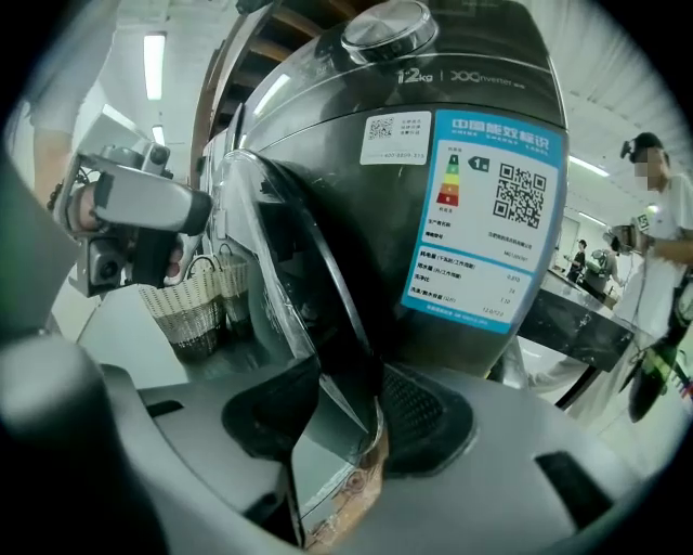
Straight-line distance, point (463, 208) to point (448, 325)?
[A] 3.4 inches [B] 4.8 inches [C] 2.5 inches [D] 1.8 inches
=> [C]
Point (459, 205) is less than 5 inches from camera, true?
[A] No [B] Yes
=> [B]
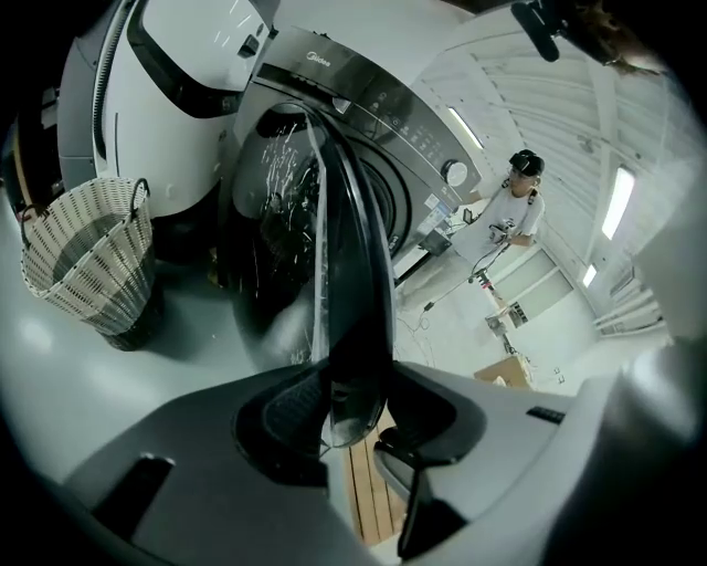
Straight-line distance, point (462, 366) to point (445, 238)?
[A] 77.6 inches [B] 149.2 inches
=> [A]
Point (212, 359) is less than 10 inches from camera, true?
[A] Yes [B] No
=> [B]
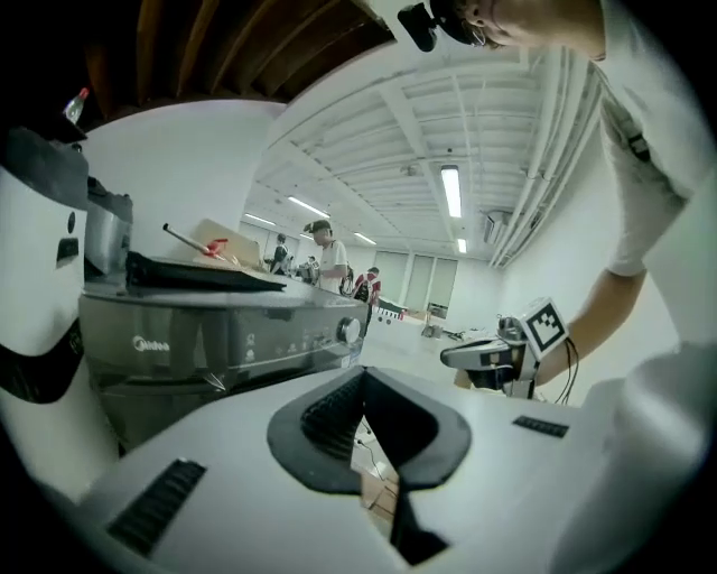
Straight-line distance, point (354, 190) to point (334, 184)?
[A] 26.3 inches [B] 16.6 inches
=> [B]
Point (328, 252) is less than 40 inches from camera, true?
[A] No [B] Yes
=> [A]
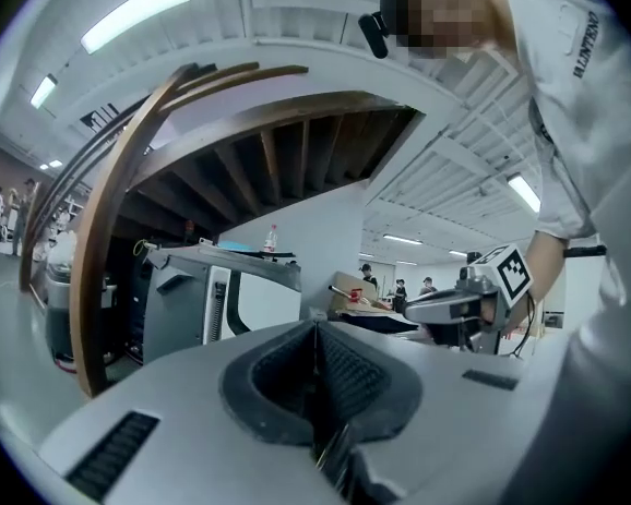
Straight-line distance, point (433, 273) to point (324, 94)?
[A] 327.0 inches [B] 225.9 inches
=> [B]
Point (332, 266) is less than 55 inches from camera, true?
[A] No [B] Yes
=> [A]
